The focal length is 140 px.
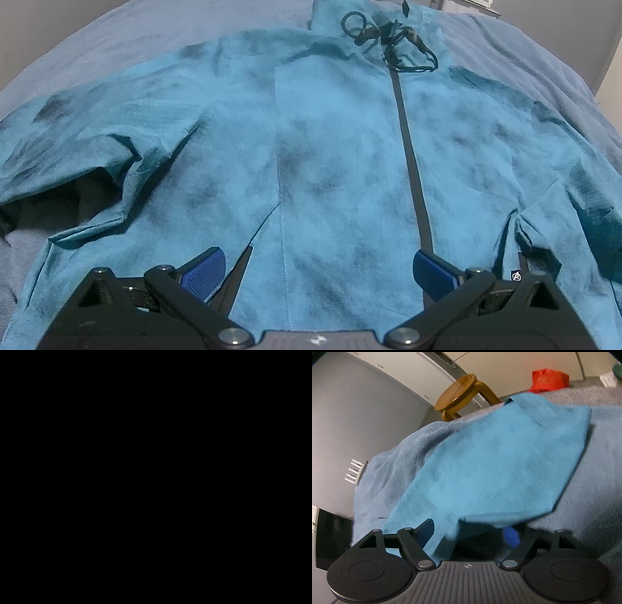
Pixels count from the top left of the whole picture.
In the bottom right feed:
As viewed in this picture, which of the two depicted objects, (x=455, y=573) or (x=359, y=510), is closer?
(x=455, y=573)

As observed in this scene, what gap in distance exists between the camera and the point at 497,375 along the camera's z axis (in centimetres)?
106.8

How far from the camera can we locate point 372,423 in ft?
4.774

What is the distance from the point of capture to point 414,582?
0.044 metres

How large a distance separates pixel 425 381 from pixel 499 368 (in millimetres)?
1176

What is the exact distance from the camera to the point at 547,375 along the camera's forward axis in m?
0.629

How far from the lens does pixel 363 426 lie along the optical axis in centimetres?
137.5

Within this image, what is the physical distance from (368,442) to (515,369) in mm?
1839

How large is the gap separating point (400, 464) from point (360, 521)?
0.526 metres

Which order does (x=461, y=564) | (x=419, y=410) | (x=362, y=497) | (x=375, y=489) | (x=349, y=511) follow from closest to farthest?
1. (x=461, y=564)
2. (x=375, y=489)
3. (x=362, y=497)
4. (x=349, y=511)
5. (x=419, y=410)

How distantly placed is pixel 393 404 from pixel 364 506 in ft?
5.970

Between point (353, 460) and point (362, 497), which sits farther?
point (353, 460)

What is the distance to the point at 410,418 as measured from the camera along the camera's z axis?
6.111ft

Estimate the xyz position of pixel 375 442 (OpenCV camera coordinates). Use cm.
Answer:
(-119.5, -57.0, 152.4)

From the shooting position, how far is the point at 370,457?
1.481m

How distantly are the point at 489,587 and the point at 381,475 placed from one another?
459mm

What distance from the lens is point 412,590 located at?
4.0 centimetres

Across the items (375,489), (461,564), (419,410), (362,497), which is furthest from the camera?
(419,410)

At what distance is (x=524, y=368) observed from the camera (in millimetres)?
890

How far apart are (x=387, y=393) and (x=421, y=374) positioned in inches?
22.25

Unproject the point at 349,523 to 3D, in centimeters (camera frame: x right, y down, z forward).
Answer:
(-138.2, 41.6, 120.5)

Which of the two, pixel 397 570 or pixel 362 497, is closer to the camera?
pixel 397 570

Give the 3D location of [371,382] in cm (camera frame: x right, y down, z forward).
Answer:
(-142.7, -154.2, 131.6)
